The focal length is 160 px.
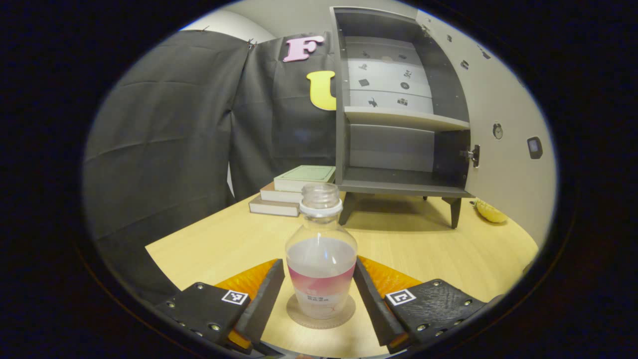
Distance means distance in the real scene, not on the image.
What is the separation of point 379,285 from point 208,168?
1.021 meters

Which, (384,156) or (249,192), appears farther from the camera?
(249,192)

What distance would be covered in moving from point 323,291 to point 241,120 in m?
1.139

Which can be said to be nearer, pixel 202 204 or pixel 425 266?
pixel 425 266

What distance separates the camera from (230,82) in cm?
80.0

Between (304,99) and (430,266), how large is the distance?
3.305ft

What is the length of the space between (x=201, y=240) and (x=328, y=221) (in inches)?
17.14

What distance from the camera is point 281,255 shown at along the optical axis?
321 millimetres

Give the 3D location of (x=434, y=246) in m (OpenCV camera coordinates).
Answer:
(0.304, 0.192, 0.298)

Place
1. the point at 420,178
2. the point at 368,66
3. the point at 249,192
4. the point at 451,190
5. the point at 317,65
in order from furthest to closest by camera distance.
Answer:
the point at 249,192, the point at 317,65, the point at 368,66, the point at 420,178, the point at 451,190

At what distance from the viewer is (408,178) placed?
0.453 metres

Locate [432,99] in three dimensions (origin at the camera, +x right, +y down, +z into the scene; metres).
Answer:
(0.507, -0.411, 0.476)

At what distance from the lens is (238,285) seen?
82 mm

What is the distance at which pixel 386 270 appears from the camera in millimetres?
104

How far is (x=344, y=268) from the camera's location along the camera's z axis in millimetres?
105

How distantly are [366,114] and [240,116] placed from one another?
2.988 ft

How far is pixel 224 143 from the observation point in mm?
892

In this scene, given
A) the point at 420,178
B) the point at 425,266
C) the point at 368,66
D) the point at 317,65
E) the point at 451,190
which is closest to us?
the point at 425,266

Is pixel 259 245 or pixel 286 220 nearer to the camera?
pixel 259 245

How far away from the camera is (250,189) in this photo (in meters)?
1.086

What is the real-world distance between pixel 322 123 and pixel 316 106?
4.84 inches

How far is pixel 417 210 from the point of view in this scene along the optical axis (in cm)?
50.9

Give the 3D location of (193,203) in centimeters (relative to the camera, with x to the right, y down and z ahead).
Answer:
(-71.6, 14.5, 70.3)
